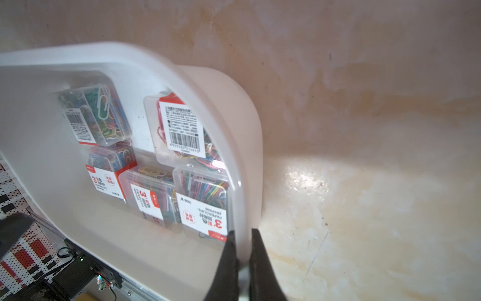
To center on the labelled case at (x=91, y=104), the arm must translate left.
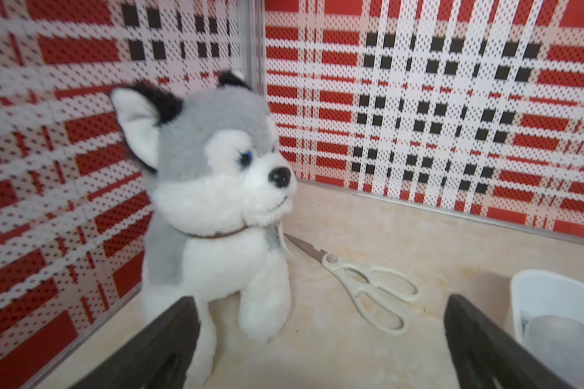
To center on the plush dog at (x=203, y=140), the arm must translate left.
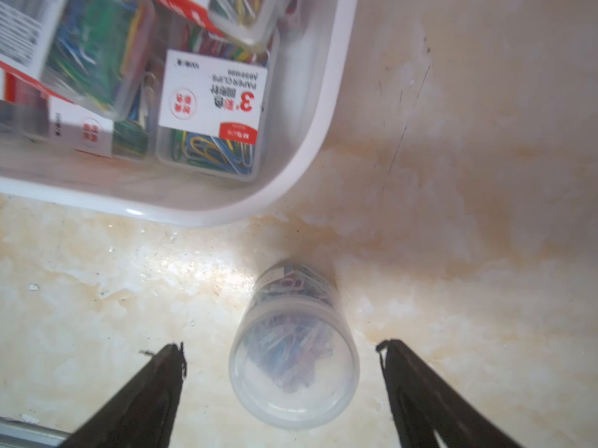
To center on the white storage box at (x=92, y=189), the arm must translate left.
